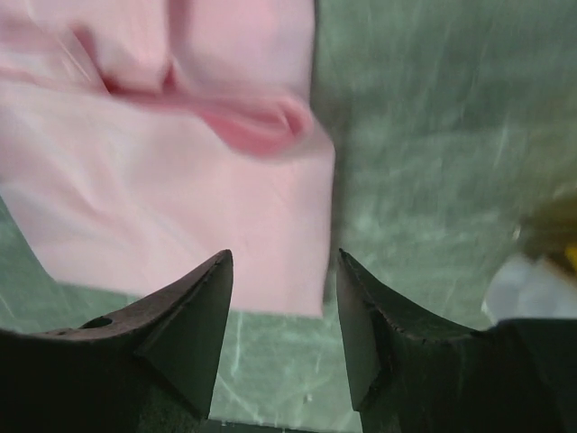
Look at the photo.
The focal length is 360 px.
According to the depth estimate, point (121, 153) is 20.4 cm from the camera.
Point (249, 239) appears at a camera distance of 22.4 cm.
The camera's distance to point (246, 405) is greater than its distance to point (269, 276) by 16.4 cm.
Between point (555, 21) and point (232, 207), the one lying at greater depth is point (232, 207).
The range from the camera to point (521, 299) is 18.6 cm.
